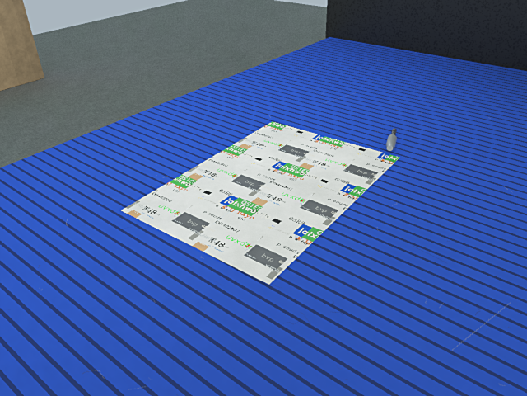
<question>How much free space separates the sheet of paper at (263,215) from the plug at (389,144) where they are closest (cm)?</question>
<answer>0.6</answer>
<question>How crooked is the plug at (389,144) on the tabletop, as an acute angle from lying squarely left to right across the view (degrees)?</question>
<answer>71</answer>
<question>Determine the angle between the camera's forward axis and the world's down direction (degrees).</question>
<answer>57</answer>
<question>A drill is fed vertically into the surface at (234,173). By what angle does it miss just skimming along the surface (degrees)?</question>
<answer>90</answer>
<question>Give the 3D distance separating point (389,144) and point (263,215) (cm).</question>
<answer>22.5</answer>
